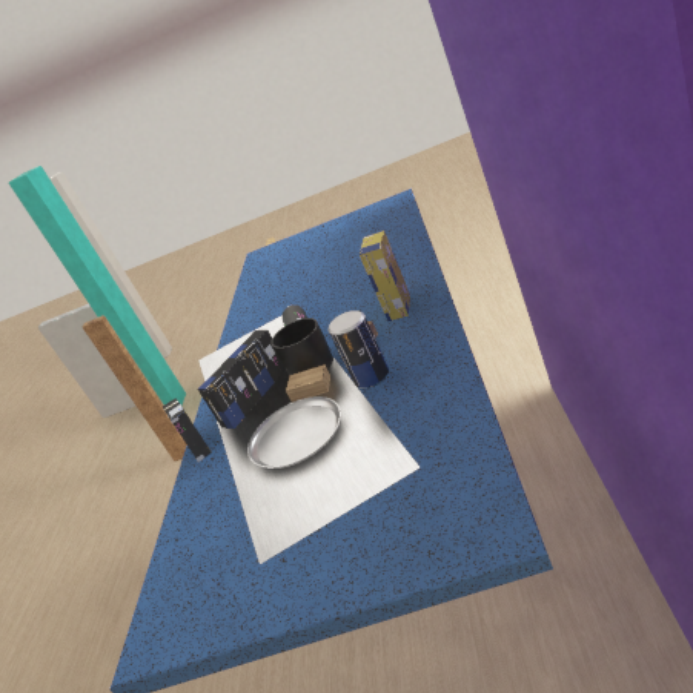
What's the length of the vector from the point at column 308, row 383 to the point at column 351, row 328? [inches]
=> 6.1
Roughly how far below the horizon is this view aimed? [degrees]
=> 28
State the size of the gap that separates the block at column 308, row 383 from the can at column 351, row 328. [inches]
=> 2.0
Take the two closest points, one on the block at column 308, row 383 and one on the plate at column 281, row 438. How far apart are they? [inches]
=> 0.7
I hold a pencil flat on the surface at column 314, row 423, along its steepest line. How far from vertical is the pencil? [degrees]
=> 90
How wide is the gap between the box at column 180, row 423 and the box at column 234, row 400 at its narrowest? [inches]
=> 1.5
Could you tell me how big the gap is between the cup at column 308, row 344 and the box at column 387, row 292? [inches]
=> 5.0
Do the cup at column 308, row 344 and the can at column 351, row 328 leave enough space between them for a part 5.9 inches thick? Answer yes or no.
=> No.
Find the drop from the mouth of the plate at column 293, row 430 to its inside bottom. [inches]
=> 0.4
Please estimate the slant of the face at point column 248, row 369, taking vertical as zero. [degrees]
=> 0
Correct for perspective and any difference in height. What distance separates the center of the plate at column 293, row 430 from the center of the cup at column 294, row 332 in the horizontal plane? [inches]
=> 8.0
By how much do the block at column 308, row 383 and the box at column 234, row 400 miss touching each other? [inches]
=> 2.5
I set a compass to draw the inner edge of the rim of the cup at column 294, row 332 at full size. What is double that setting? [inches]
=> 3.5
